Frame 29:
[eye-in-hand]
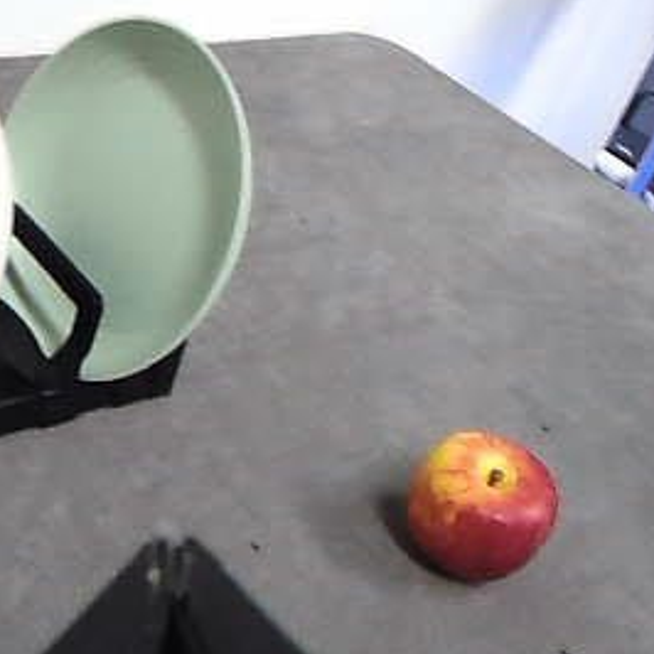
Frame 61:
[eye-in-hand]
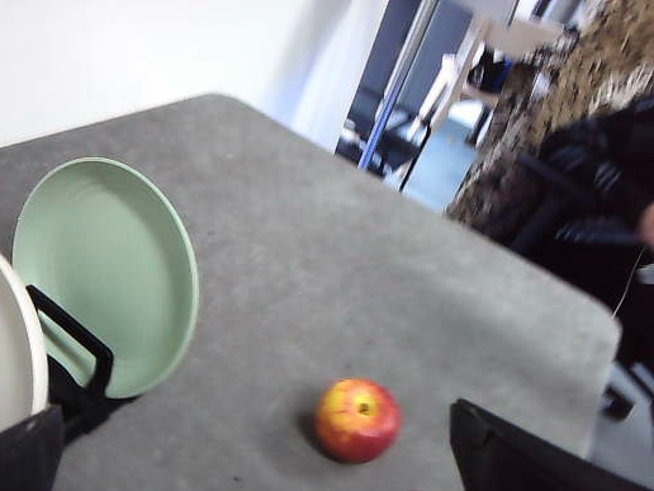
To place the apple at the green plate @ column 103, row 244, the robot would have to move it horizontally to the left in the image.
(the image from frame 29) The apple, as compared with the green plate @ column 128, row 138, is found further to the right in the image.
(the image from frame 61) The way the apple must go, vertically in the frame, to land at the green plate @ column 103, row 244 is up.
